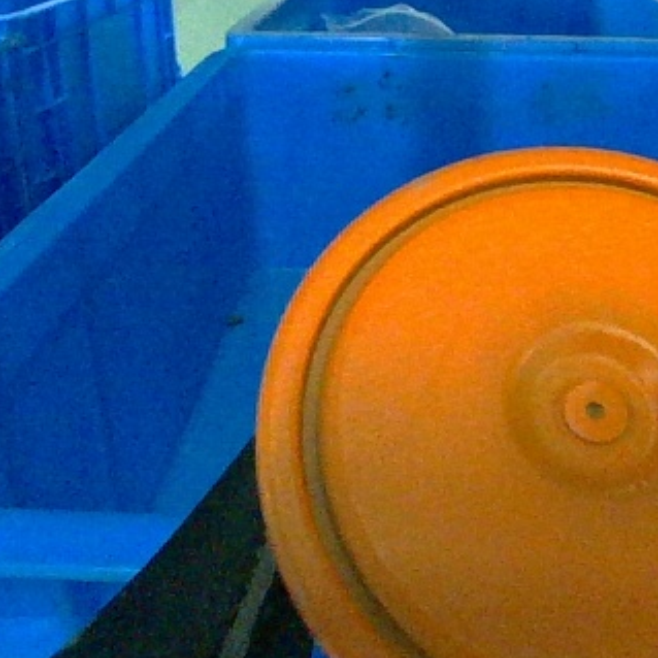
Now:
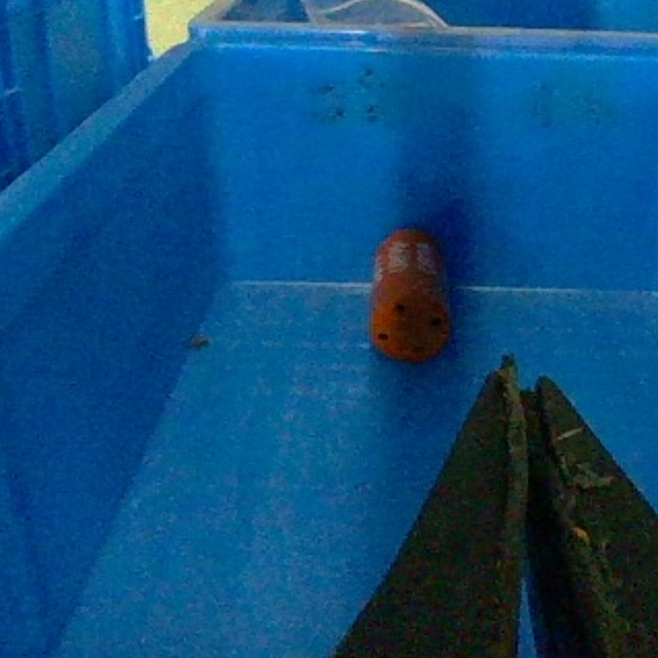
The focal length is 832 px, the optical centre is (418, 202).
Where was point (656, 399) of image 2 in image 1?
hidden
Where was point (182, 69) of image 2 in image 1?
[221, 72]
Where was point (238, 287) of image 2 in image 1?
[269, 273]
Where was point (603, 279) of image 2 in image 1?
hidden
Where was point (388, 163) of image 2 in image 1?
[406, 157]
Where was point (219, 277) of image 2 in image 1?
[253, 262]
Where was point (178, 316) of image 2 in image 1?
[220, 291]
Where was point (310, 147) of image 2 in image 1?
[335, 142]
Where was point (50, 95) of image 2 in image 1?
[91, 105]
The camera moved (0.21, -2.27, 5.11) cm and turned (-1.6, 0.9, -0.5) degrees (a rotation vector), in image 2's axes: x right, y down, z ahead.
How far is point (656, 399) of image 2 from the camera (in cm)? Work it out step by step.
Same point in image 1: hidden, so can't triangulate
Estimated depth ≈ 43.6 cm
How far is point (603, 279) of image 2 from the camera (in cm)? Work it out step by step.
Same point in image 1: hidden, so can't triangulate
Estimated depth ≈ 52.8 cm
